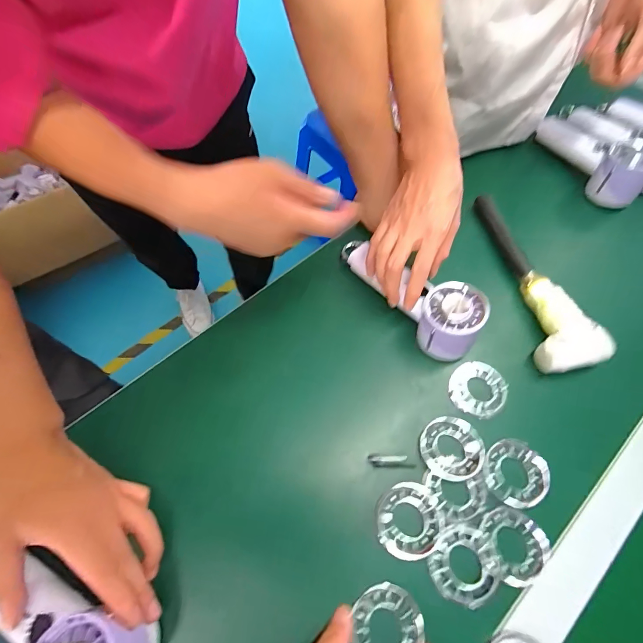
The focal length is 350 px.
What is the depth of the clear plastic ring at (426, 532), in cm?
32.3
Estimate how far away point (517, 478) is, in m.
0.334
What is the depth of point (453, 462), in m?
0.343
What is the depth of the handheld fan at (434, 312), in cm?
41.9
